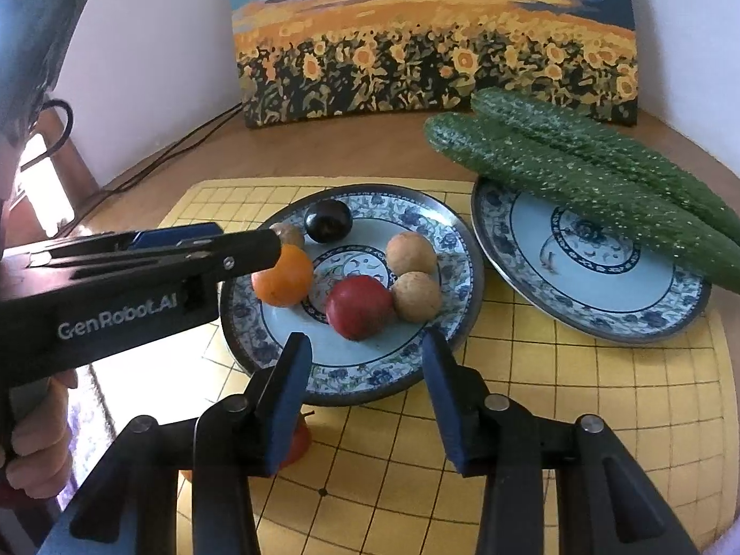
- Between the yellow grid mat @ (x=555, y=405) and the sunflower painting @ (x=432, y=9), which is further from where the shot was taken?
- the sunflower painting
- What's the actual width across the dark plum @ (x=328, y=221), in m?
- about 0.030 m
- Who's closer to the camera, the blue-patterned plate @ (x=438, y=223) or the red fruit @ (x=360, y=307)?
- the red fruit
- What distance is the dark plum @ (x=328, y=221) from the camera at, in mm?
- about 193 mm
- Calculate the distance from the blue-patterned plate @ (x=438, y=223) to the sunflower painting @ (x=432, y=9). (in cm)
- about 25.5 cm
